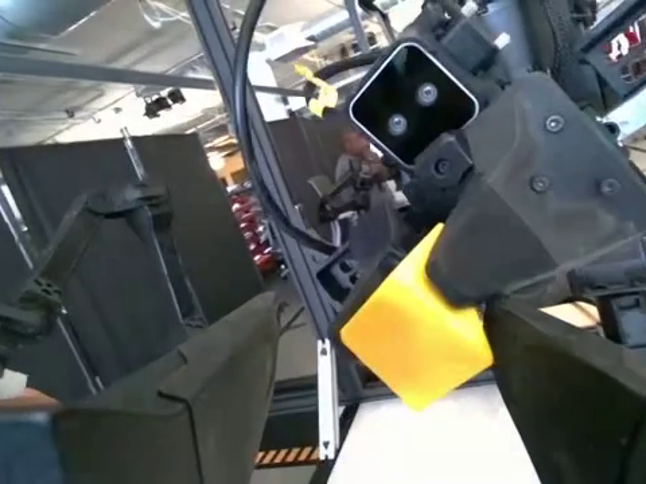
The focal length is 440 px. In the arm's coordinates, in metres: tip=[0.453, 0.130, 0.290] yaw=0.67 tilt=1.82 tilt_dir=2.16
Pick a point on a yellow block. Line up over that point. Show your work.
Yellow block: at (419, 330)
Spot straight below the gripper: (406, 393)
Offset right in the picture ≈ 0.008 m
Offset up in the picture ≈ -0.003 m
Picture right, in the arm's axes = (cos(yaw), sin(yaw)) = (cos(0.67), sin(0.67)) = (0.784, 0.621)
Picture up, in the arm's axes = (-sin(yaw), cos(yaw)) = (-0.621, 0.784)
Move = offset right · picture right + offset up · picture up = 0.008 · (0.784, 0.621) + (-0.003) · (-0.621, 0.784) = (0.008, 0.003) m
Goal = tip + move = (0.453, 0.130) + (0.008, 0.003) = (0.461, 0.133) m
Length of the move = √(0.008² + 0.003²) = 0.009 m
Lined up before the move (within 0.02 m)? 0.009 < 0.02, so yes
